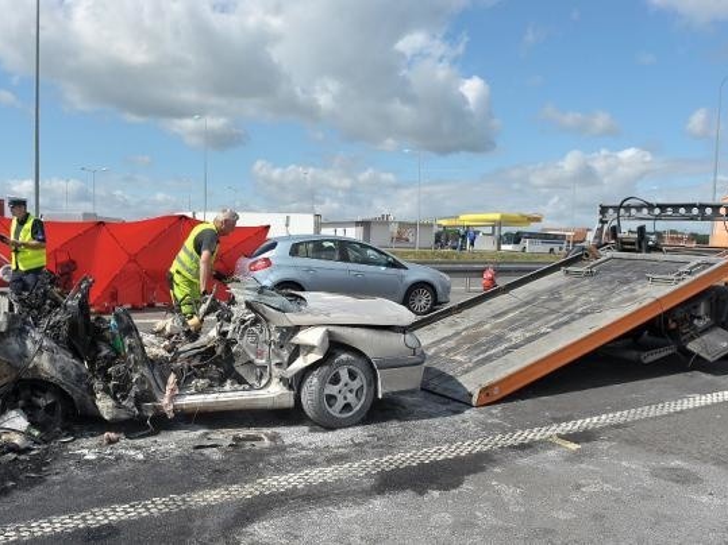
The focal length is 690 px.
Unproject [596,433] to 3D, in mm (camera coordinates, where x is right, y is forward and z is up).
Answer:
(1831, 5521, -1275)

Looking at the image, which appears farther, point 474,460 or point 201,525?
point 474,460

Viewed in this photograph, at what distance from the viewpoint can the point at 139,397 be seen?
489 centimetres

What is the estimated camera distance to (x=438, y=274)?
517 inches

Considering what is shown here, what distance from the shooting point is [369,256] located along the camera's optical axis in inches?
481

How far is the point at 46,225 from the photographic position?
36.9ft

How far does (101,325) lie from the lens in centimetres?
521

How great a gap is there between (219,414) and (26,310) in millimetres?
1696

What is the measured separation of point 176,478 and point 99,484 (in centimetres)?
45

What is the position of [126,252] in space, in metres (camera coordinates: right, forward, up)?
(-4.14, 11.76, 0.34)

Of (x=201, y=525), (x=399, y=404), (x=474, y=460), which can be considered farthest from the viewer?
(x=399, y=404)

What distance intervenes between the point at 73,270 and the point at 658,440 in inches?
356

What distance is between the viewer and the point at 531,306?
807cm

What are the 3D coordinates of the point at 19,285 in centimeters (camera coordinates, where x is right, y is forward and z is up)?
(-380, 739, -14)

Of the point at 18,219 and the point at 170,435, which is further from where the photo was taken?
the point at 18,219

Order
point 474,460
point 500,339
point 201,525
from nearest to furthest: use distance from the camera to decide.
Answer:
point 201,525 < point 474,460 < point 500,339

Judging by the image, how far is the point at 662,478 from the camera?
4585 mm

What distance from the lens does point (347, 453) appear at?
4.79 meters

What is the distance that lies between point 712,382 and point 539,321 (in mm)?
1888

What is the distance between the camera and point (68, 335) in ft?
16.0

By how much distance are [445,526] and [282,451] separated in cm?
148

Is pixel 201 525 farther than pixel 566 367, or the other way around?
pixel 566 367

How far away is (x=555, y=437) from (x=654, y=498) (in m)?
1.18
